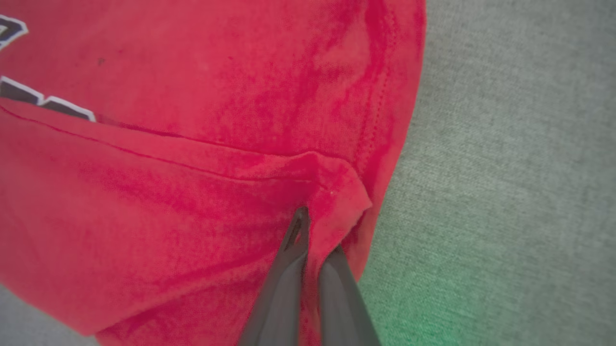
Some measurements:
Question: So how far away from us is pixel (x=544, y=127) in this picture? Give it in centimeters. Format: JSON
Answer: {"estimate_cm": 9.2}

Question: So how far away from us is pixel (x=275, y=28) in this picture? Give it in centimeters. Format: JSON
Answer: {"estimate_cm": 10.4}

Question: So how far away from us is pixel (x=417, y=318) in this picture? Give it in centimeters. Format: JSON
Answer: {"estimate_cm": 8.9}

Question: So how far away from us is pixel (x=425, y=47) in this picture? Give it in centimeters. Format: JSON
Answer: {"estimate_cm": 10.2}

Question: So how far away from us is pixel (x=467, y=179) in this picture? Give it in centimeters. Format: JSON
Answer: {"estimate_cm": 9.2}

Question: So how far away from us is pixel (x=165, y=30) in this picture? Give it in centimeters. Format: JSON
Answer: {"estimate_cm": 11.2}

